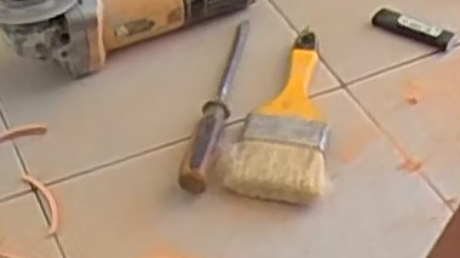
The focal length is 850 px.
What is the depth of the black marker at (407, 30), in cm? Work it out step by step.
Opposite edges: (373, 14), (450, 43)
Physical span across the line of sight ≈ 8.0 cm
Span in the image = sqrt((450 - 373)^2 + (43 - 14)^2) = 82 px
Depth = focal length * physical span / span in the image = 850 * 8.0 / 82 = 82.9 cm
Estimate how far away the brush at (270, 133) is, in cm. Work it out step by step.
Opposite edges: (303, 30), (295, 205)
Physical span across the line of sight ≈ 15.4 cm
Span in the image = sqrt((303 - 295)^2 + (205 - 30)^2) = 175 px
Depth = focal length * physical span / span in the image = 850 * 15.4 / 175 = 74.8 cm
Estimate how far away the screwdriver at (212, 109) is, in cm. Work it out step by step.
Opposite edges: (245, 19), (188, 192)
Physical span across the line of sight ≈ 16.3 cm
Span in the image = sqrt((245 - 188)^2 + (192 - 19)^2) = 182 px
Depth = focal length * physical span / span in the image = 850 * 16.3 / 182 = 76.1 cm
